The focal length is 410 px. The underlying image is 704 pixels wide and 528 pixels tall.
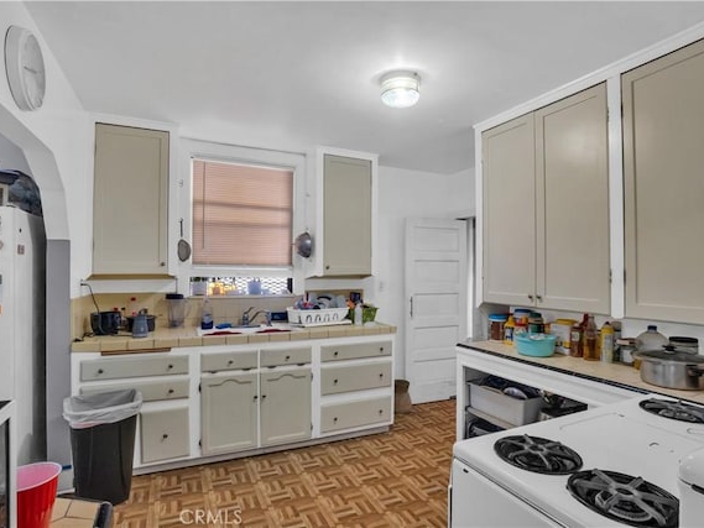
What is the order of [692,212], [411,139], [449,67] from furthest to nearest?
[411,139] → [449,67] → [692,212]

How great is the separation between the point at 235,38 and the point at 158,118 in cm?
133

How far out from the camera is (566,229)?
2439 mm

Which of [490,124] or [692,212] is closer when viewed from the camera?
[692,212]

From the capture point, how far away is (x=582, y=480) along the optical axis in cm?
106

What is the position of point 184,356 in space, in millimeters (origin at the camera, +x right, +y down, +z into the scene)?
(-1160, 645, 2825)

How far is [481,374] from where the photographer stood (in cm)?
283

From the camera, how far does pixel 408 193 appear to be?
4522 millimetres

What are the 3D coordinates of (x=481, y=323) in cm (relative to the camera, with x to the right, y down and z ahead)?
(127, 58, 397)

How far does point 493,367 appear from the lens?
8.42ft

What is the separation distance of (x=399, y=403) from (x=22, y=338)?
9.94 ft

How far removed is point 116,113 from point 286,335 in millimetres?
2001

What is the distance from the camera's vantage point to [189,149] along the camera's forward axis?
3383mm

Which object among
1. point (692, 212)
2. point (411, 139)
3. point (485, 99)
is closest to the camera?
point (692, 212)

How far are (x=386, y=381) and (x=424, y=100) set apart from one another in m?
2.24

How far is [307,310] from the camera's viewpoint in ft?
11.3

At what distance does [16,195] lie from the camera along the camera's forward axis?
2.66 meters

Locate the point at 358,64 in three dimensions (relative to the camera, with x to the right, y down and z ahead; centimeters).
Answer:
(3, -107, 219)

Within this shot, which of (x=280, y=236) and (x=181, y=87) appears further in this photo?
(x=280, y=236)

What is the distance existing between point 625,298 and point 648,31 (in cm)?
128

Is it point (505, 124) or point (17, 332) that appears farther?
point (505, 124)

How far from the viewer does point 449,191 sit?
15.6ft

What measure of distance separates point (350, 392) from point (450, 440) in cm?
93
